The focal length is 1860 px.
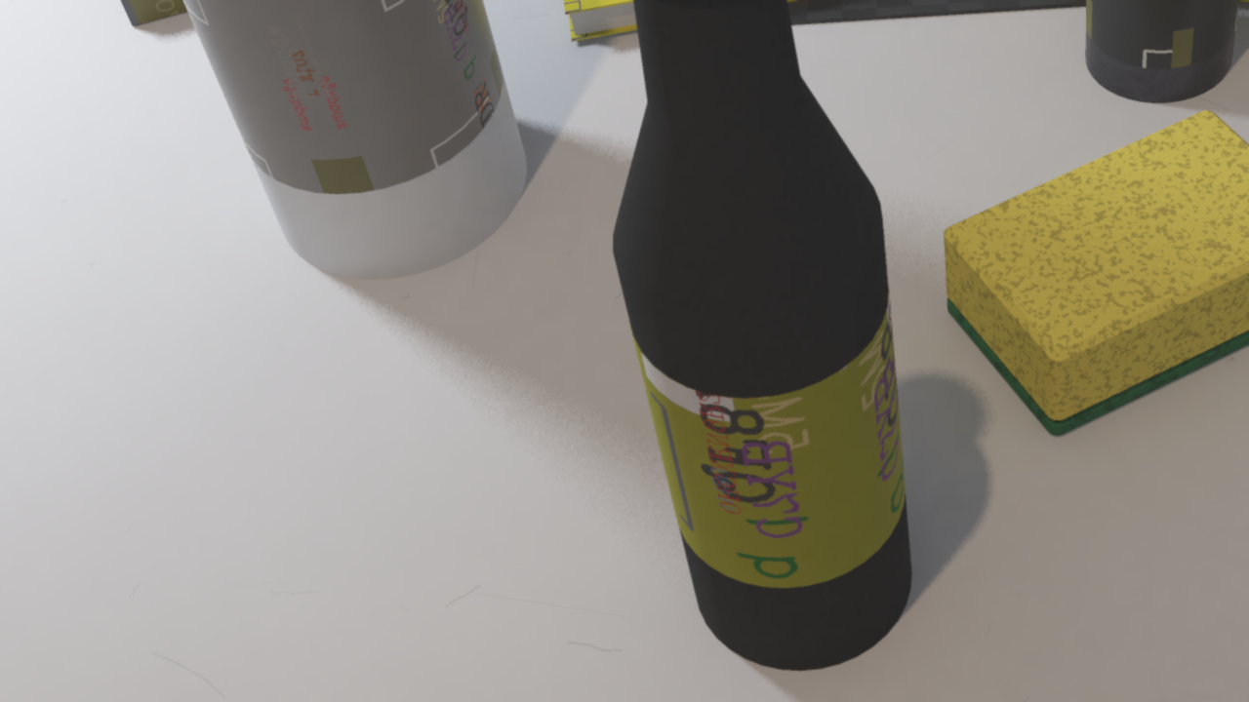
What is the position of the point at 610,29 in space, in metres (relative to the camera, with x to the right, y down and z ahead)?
(-0.005, -0.117, 0.679)

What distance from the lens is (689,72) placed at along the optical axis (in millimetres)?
360

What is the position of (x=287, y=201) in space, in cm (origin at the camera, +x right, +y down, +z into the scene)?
(-10.9, -4.8, 60.4)

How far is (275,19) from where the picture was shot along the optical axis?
21.09 inches

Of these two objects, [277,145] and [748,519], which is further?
[277,145]

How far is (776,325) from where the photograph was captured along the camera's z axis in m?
0.392

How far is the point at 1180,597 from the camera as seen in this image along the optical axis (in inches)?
19.33

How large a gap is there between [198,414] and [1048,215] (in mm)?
269

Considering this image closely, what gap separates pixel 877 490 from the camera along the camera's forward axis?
17.80 inches

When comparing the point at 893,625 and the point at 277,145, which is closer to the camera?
the point at 893,625

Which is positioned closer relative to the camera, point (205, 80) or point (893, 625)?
point (893, 625)

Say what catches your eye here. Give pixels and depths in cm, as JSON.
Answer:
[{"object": "sponge", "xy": [1110, 273], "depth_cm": 52.0}]

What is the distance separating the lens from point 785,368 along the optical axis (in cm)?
40.3

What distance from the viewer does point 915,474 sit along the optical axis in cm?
53.1

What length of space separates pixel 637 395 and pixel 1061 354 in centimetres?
13.0

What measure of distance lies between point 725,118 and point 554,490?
20.5cm

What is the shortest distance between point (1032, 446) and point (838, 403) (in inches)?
5.23

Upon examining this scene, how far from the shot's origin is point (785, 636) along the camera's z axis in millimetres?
483
